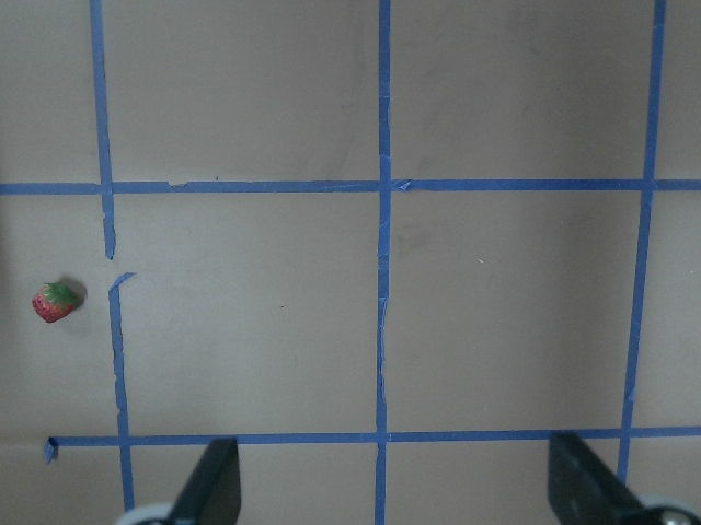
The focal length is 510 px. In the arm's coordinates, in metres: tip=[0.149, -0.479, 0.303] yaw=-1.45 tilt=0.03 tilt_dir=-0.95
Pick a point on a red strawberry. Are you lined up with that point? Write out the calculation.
Red strawberry: pixel (55, 301)
Going straight down, the gripper lands at: (359, 297)
Gap right in the image ≈ -0.261 m
Gap up in the image ≈ 0.007 m
Image right, in the arm's axes = (cos(yaw), sin(yaw)) = (cos(-1.45), sin(-1.45)) = (0.121, -0.993)
Image up, in the arm's axes = (-sin(yaw), cos(yaw)) = (0.993, 0.121)
Move = gap right · image right + gap up · image up = -0.261 · (0.121, -0.993) + 0.007 · (0.993, 0.121) = (-0.025, 0.260) m
Goal = tip + move = (0.149, -0.479) + (-0.025, 0.260) = (0.124, -0.219) m
Length of the move = √((-0.025)² + 0.260²) = 0.261 m
Lined up (within 0.02 m)? 0.261 ≥ 0.02, so no
